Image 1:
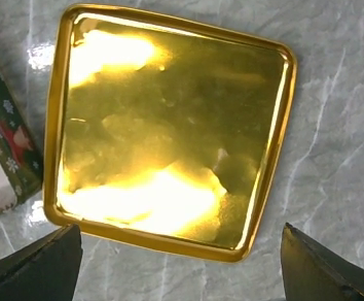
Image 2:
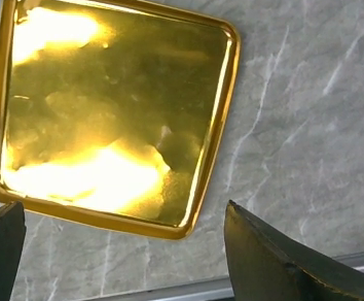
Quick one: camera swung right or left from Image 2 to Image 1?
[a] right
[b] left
b
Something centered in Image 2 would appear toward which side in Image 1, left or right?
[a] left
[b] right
b
